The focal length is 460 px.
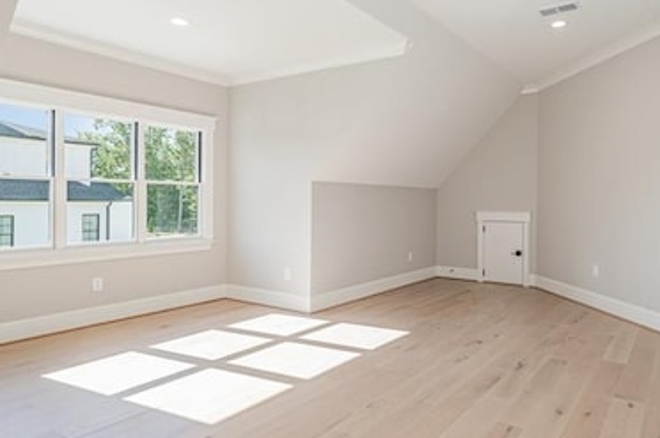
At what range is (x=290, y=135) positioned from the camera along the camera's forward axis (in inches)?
193

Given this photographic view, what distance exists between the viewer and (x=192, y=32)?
3.93 m

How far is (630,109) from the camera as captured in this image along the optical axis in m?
3.91

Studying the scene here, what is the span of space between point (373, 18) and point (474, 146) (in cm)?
349

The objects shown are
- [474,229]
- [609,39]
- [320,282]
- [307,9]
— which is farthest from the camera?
[474,229]

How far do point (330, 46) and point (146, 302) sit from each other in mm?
3074

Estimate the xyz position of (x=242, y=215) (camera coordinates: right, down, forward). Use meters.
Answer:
(-0.93, -0.05, 5.47)

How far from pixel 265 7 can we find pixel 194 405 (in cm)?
260

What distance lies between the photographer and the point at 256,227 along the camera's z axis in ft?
17.5

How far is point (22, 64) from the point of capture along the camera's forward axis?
4.10 metres

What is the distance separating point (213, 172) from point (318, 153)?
4.53 ft

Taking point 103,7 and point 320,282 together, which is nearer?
point 103,7

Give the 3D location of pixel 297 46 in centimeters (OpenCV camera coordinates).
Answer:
(-25, -153, 411)

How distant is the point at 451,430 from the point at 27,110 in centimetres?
416

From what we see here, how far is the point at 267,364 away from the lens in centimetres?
343

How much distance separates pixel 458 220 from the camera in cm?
666

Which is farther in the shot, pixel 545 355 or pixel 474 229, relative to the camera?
pixel 474 229

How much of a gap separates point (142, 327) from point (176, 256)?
3.02 feet

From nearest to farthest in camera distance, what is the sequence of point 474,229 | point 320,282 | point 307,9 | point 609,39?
point 307,9 < point 609,39 < point 320,282 < point 474,229

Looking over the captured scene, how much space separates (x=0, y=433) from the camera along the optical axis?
2.63m

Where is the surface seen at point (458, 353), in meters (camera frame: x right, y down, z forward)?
(1.02, 1.04, 3.44)

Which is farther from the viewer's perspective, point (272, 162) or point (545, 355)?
point (272, 162)

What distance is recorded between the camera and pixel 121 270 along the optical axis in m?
4.79
